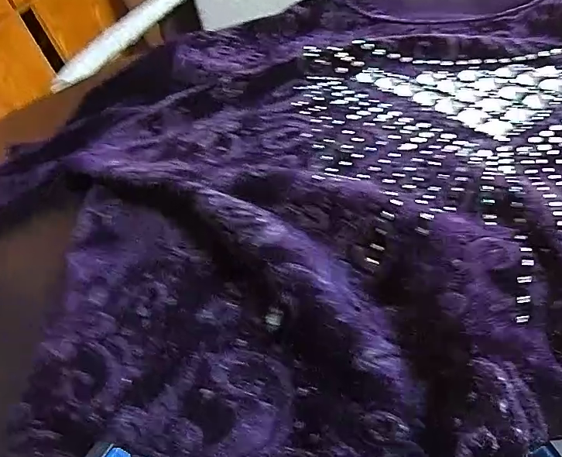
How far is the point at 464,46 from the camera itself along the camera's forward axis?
9.66 inches

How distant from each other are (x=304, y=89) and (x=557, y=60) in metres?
0.14

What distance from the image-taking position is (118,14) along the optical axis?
4.702 ft

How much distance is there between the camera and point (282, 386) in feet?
0.50

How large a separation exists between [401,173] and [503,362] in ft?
0.30

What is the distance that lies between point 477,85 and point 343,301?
0.466ft

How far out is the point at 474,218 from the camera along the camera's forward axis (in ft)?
0.53

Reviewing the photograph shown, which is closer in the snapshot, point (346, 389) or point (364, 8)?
point (346, 389)

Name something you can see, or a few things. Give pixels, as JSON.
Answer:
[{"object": "sleeve", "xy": [36, 184]}]

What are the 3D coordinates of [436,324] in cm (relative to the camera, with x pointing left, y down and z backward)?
(-5.1, 3.1, -14.8)

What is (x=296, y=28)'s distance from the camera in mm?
338

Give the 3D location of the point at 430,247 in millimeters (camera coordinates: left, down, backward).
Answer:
(-54, 6, -166)

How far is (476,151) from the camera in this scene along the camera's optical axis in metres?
0.19

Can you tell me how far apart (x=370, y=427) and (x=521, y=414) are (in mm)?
46

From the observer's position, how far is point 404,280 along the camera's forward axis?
0.541 ft

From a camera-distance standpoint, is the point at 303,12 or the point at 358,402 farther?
the point at 303,12

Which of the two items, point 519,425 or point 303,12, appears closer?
point 519,425

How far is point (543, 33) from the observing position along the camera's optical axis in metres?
0.24
